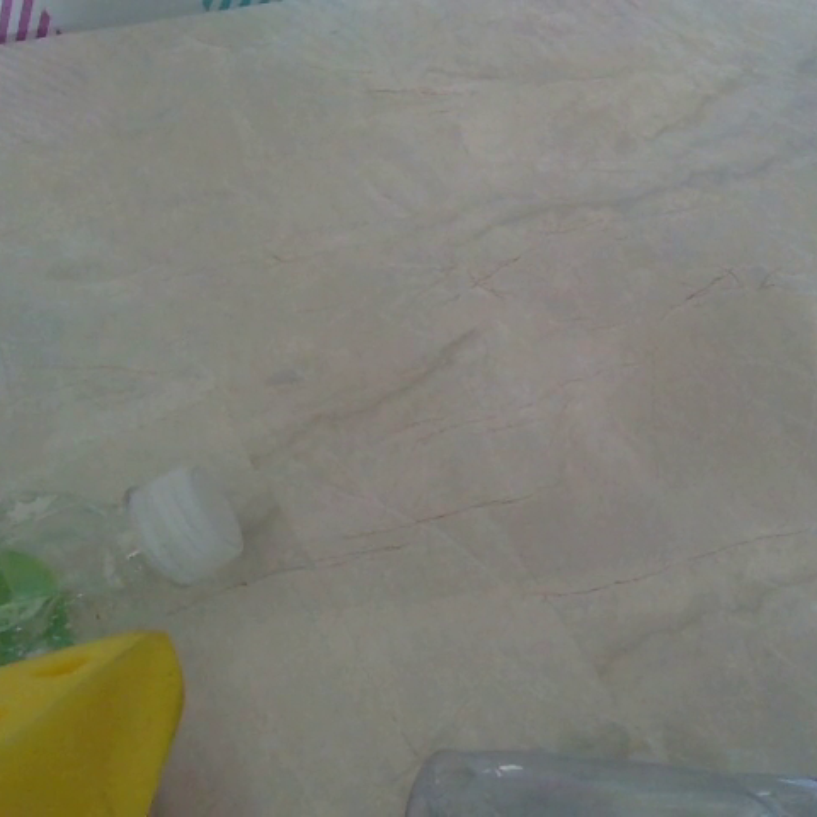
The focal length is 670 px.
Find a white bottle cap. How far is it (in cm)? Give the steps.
Position in the image: (186, 519)
Edges: (160, 476), (208, 574)
Apparent size = sqrt((208 - 160)^2 + (574 - 476)^2) = 109 px
Real size ≈ 3.1 cm
Distance = focal length * real size / apparent size = 670 * 3.1 / 109 = 19.1 cm
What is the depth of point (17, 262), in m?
0.297
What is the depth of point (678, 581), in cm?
20.5
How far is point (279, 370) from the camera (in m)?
0.256
